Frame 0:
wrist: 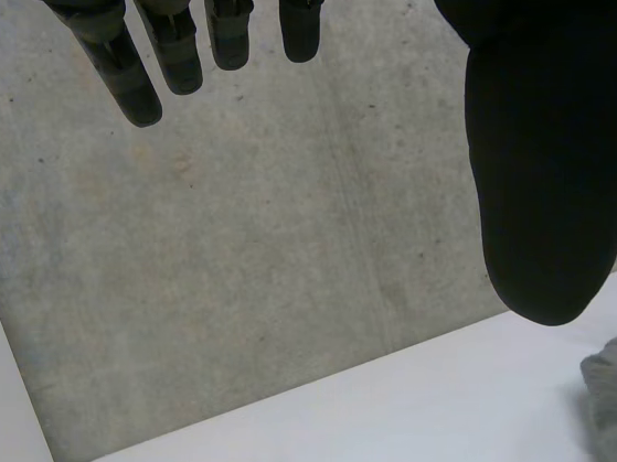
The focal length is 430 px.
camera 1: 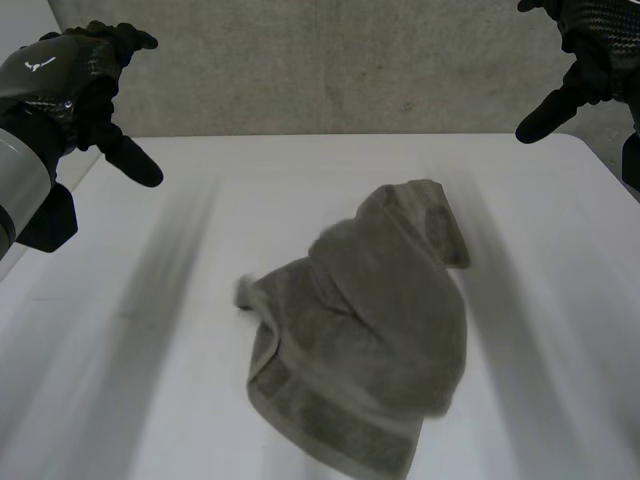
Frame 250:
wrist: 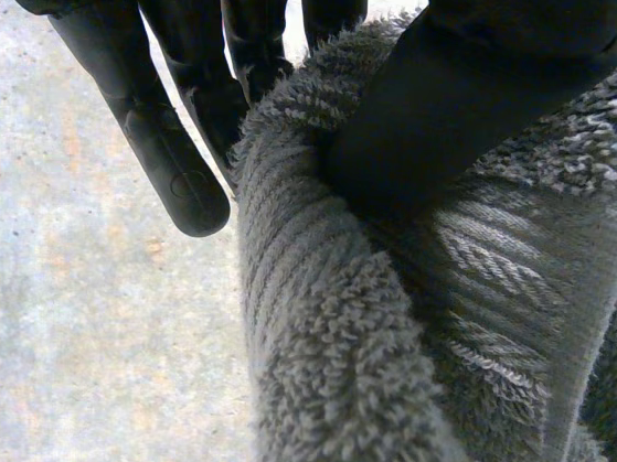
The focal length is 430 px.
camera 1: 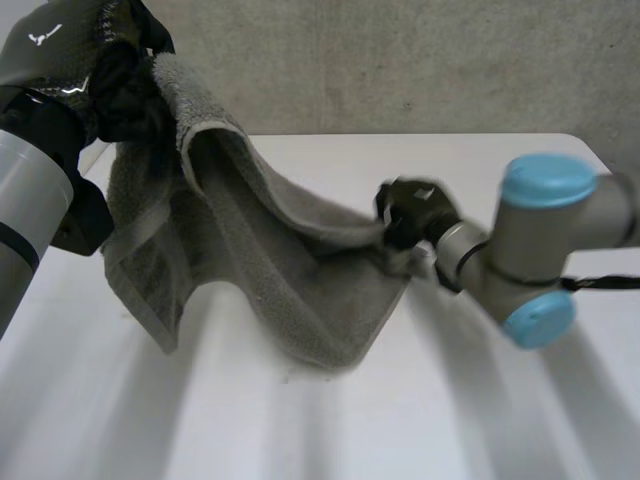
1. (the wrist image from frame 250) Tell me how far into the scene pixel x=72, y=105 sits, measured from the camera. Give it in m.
Roughly 0.690 m.
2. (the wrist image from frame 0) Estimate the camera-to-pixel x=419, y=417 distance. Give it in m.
Roughly 0.554 m from the viewpoint.
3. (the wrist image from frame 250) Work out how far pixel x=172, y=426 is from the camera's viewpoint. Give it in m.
0.687 m.
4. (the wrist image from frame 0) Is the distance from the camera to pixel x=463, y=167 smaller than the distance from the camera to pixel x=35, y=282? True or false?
False
